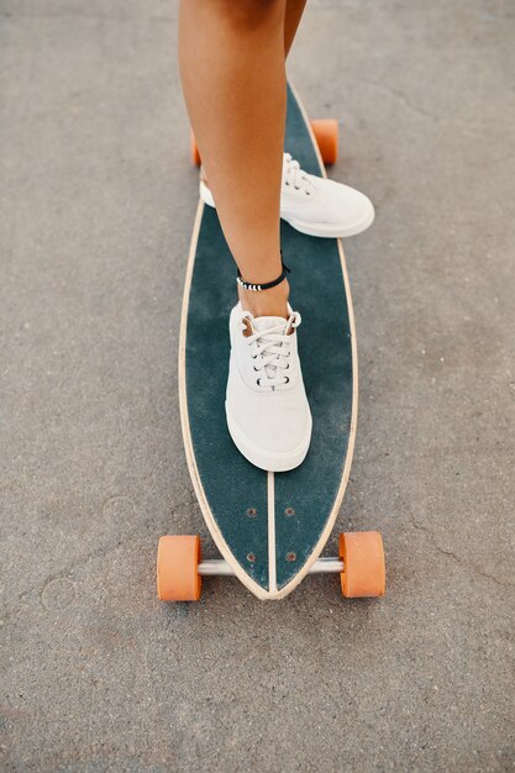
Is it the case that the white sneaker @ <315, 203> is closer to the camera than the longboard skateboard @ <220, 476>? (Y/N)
N
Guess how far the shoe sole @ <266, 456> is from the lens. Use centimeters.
roughly 98.8 cm
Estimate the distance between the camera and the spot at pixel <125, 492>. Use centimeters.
roughly 110.1 cm
